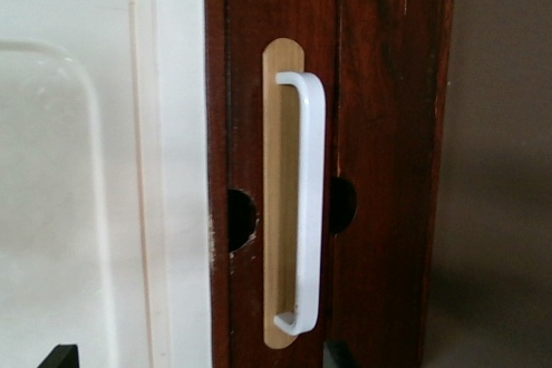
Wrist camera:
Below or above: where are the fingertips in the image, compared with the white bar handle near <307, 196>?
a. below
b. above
a
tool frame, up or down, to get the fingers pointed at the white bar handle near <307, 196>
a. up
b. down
a
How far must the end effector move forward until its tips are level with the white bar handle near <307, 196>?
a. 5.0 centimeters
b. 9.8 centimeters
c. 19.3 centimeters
b
